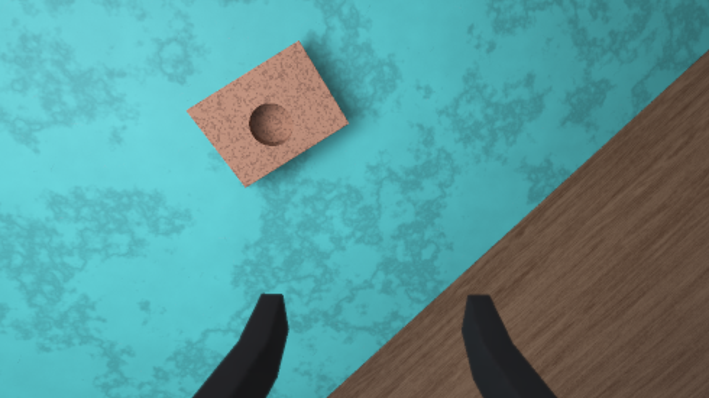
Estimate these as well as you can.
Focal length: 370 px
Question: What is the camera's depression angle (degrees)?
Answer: 69 degrees

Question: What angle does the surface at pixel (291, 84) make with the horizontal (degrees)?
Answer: 0 degrees

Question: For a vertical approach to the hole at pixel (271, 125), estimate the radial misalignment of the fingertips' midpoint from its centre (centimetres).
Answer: 6 centimetres

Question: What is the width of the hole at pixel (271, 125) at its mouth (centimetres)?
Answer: 4 centimetres

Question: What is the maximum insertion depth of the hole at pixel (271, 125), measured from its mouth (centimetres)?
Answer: 2 centimetres

